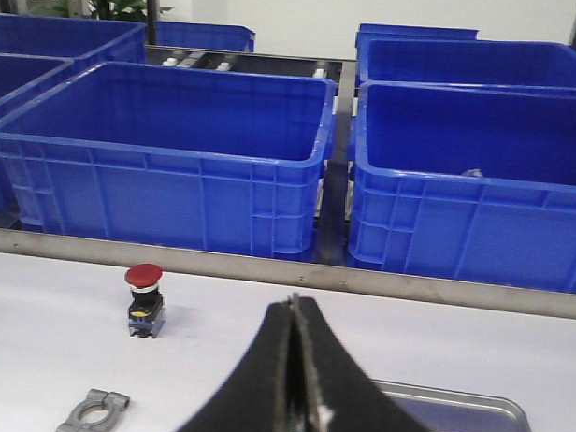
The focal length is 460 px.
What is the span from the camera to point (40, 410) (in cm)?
42.1

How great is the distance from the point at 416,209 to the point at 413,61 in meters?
0.60

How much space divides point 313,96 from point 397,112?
14.5 cm

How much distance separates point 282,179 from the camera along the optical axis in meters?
0.54

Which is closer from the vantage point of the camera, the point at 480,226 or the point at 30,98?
the point at 480,226

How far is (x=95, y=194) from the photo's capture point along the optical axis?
1.970 feet

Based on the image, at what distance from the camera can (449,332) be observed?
0.55m

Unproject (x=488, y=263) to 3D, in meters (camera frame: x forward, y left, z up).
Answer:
(0.570, -0.245, -0.058)

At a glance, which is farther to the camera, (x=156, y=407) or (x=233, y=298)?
(x=233, y=298)

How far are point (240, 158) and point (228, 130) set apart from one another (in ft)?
1.07

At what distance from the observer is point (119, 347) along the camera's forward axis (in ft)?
1.63

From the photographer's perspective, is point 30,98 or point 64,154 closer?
point 64,154

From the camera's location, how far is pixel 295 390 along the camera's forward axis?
0.309ft

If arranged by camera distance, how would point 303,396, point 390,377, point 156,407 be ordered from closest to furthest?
1. point 303,396
2. point 156,407
3. point 390,377

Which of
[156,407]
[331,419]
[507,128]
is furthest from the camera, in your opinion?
[507,128]

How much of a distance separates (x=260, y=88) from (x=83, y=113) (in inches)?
11.75

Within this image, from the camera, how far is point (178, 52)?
1.44 metres

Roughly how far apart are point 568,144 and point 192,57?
3.389 feet

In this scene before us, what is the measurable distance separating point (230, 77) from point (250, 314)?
1.416 ft

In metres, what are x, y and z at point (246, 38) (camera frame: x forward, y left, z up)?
(1.962, 0.178, 0.757)

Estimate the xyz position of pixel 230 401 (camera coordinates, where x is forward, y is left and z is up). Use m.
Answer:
(0.072, 0.009, -0.029)

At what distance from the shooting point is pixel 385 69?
3.399 feet

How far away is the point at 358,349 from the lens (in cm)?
51.3
